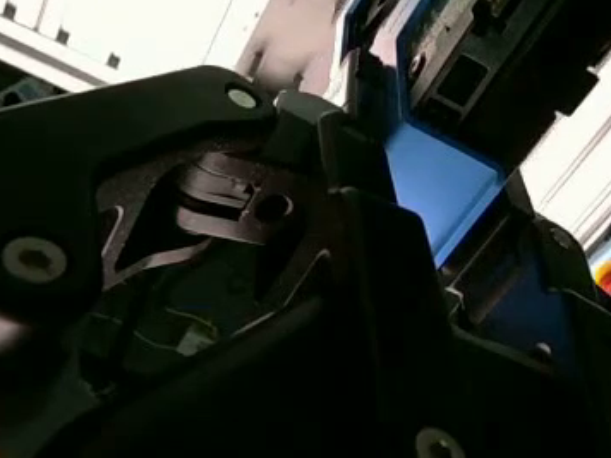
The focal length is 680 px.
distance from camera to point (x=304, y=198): 0.113 metres
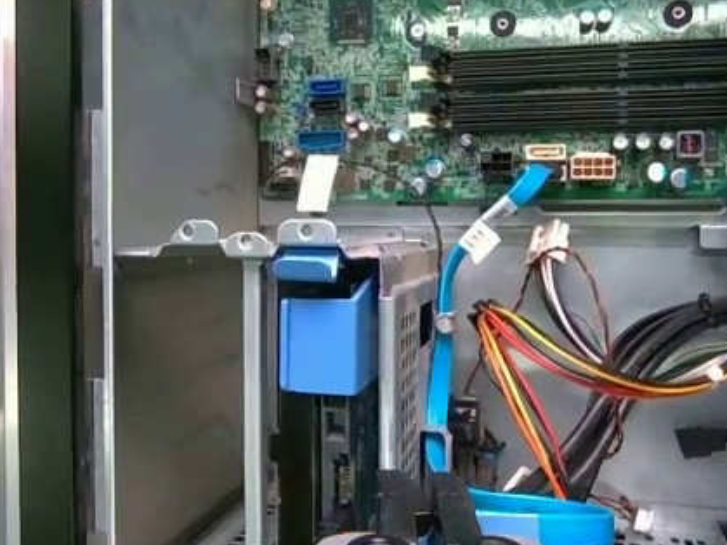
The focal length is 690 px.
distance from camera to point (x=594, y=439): 0.266 metres
